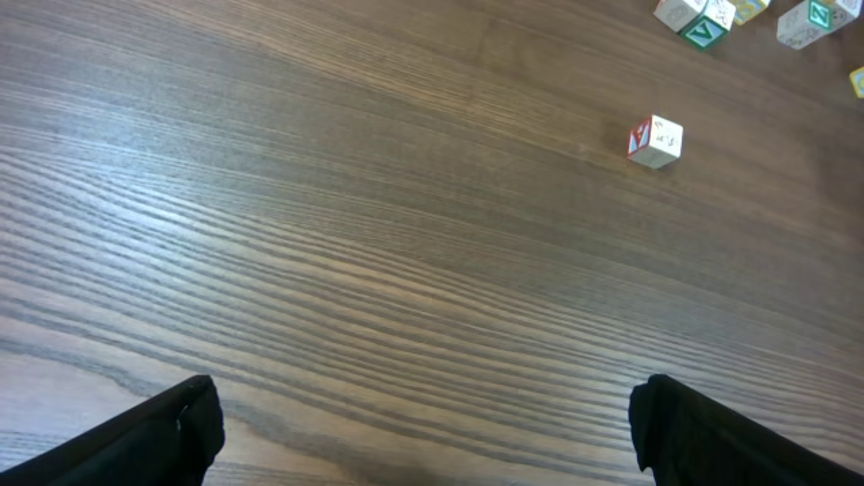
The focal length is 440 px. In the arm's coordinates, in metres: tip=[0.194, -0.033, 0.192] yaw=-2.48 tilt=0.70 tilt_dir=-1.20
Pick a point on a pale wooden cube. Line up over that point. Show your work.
Pale wooden cube: at (655, 146)
Going straight down, the gripper lands at: (357, 356)
Gap right in the image ≈ 0.226 m
Gap up in the image ≈ 0.164 m
Image right, in the arm's axes = (cos(yaw), sin(yaw)) = (cos(-2.48), sin(-2.48)) = (-0.789, -0.614)
Image up, in the arm's axes = (-sin(yaw), cos(yaw)) = (0.614, -0.789)
Move = gap right × image right + gap up × image up = 0.226 × (-0.789, -0.614) + 0.164 × (0.614, -0.789) = (-0.078, -0.268) m
Goal = tip + move = (0.194, -0.033) + (-0.078, -0.268) = (0.116, -0.301) m
Distance to move = √((-0.078)² + (-0.268)²) = 0.279 m
Lined up before moving (within 0.02 m)? 0.279 ≥ 0.02, so no
